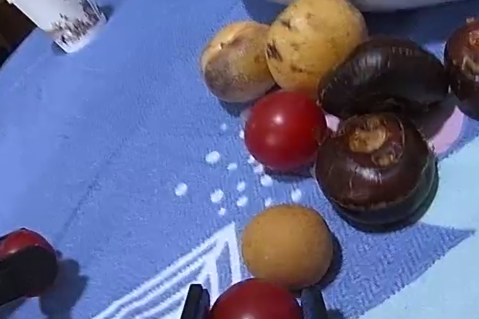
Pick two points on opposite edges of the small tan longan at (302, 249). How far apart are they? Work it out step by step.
Real size ≈ 3.0 cm
Opposite edges: (244, 229), (335, 261)
Size in pixels = √((335 − 244)² + (261 − 229)²) = 96 px
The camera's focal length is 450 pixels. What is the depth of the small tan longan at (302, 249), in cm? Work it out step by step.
Distance from the camera = focal length × real size / size in pixels = 450 × 3.0 / 96 = 14.1 cm
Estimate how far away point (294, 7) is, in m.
0.168
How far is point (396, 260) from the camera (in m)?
0.137
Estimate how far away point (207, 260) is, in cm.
17.3
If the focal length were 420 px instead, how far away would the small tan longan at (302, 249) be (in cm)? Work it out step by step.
Distance from the camera = focal length × real size / size in pixels = 420 × 3.0 / 96 = 13.1 cm
